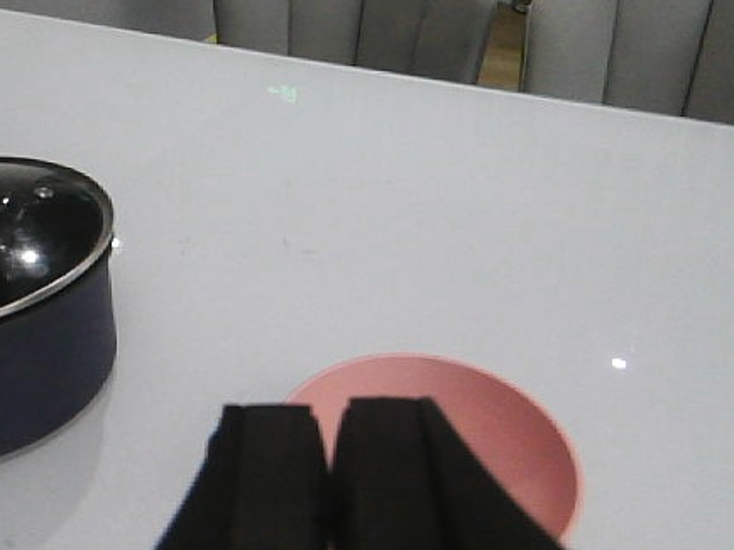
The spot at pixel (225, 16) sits 50 in from the camera.
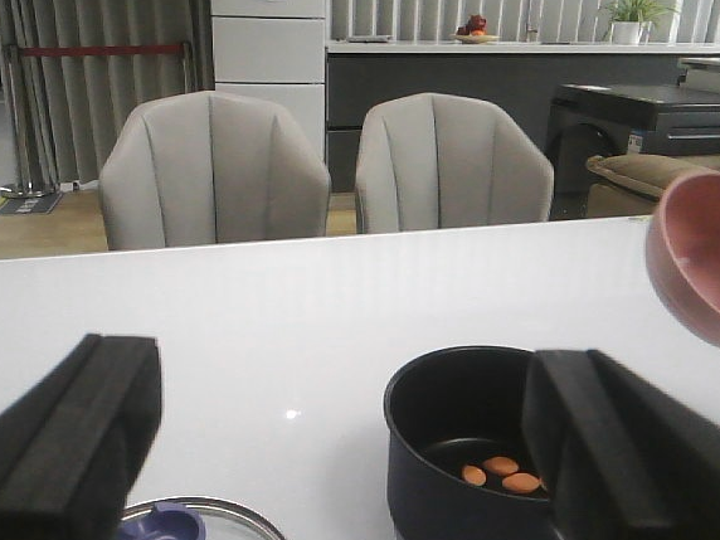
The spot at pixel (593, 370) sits 4 in from the camera.
